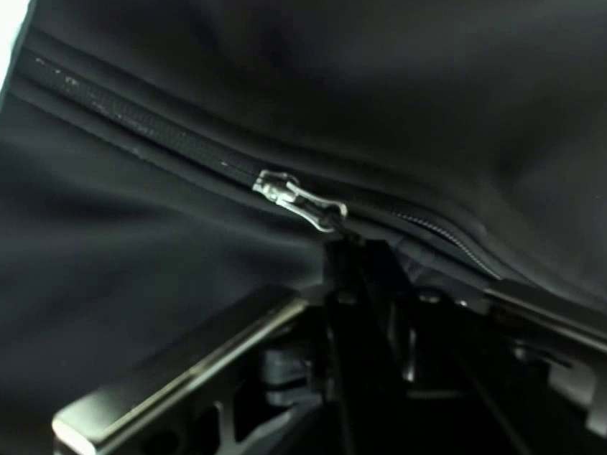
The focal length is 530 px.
Query: Measure how far the long black coil zip at (x=151, y=130) and the silver metal slider at (x=274, y=184) are from each other. (in metres)
Result: 0.045
Query: How distant is the spot at (x=514, y=24) from the spot at (x=120, y=74), in metres?
Result: 0.121
Query: Could you tell me how far apart the spot at (x=337, y=132) and the spot at (x=388, y=58) really are, in metres?
Result: 0.028
Query: At what distance from the camera does the spot at (x=514, y=24) appear, in metres?
Result: 0.164
Query: Depth of the long black coil zip at (x=151, y=130) from the viewer, in metres?
Result: 0.169
